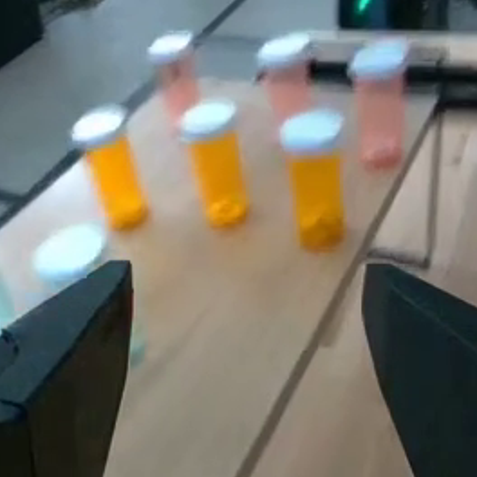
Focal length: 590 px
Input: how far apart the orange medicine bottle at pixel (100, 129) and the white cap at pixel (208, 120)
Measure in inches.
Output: 2.2 in
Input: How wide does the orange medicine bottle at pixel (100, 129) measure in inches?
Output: 0.9 in
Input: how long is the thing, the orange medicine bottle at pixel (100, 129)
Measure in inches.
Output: 2.6 in
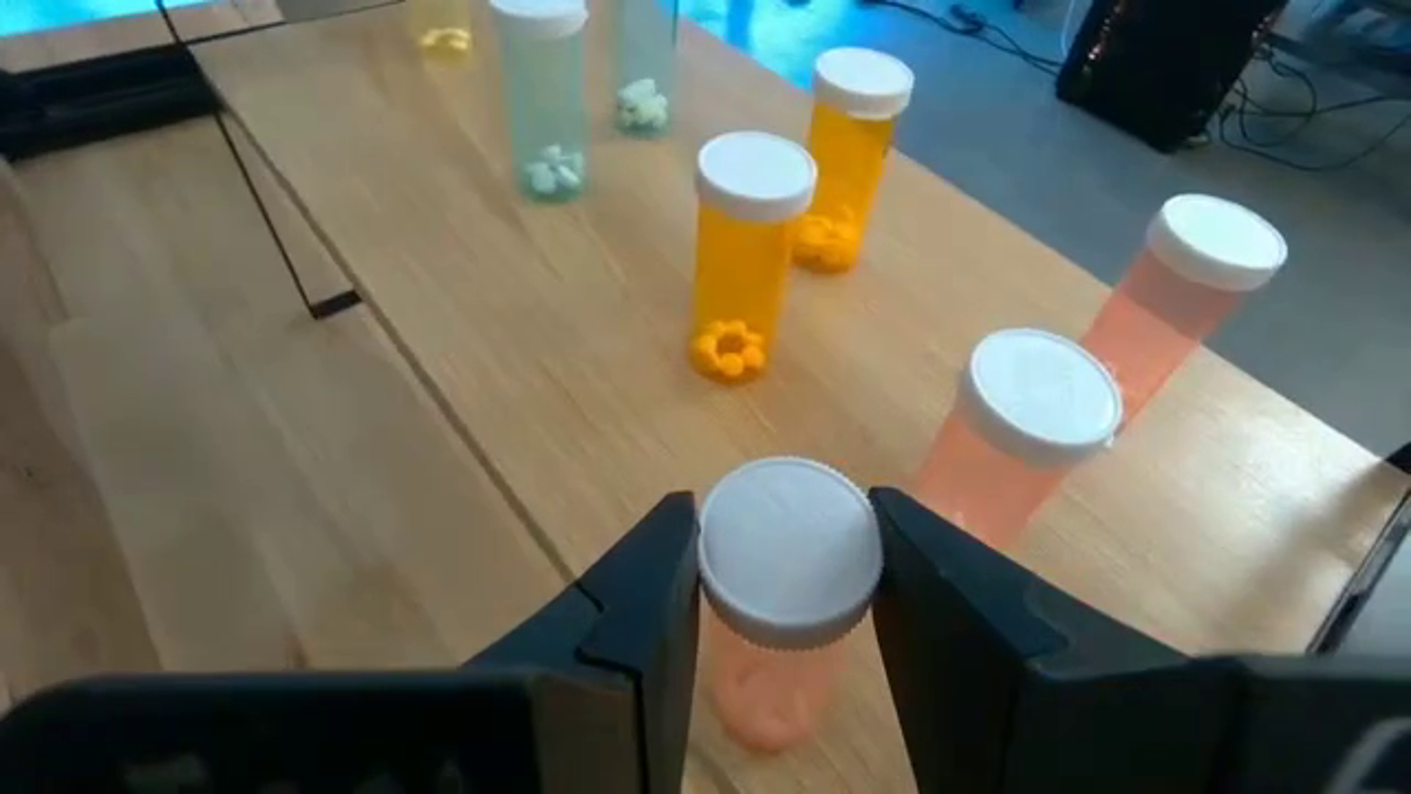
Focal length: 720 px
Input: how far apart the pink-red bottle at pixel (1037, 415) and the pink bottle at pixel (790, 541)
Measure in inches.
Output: 2.5 in
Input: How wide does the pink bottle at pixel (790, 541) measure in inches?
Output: 0.8 in
